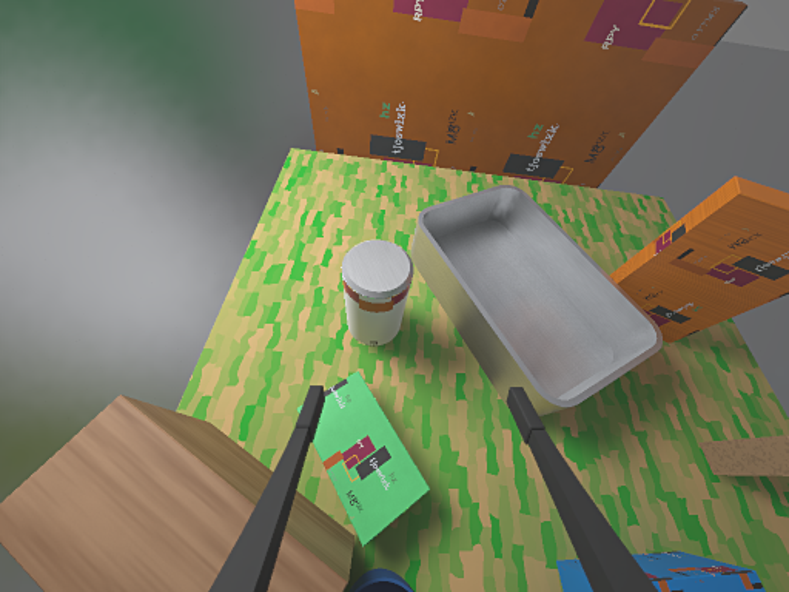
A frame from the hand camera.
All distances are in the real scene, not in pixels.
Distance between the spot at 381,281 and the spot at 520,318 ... 22 cm
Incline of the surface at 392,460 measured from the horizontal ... 0°
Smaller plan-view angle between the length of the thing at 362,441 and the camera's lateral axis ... 56°
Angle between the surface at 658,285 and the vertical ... 0°
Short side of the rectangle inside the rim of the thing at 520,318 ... 16 cm
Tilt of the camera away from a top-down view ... 31°
